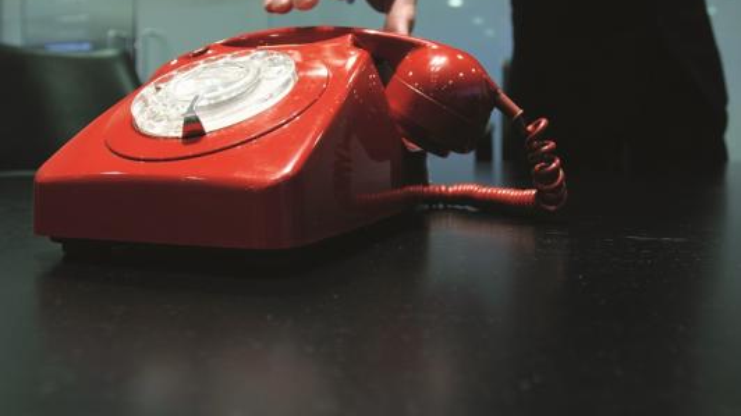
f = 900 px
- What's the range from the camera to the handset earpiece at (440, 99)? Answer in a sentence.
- The z-distance from the camera to the handset earpiece at (440, 99) is 0.501 m.
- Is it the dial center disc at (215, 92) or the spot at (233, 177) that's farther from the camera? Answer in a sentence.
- Of the pair the dial center disc at (215, 92) and the spot at (233, 177), the one farther out is the dial center disc at (215, 92).
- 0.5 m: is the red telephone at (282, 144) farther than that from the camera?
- no
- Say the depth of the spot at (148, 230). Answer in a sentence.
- From where the picture was taken, the spot at (148, 230) is about 0.393 m away.
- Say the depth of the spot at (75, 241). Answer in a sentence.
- The range from the camera to the spot at (75, 241) is 0.411 m.
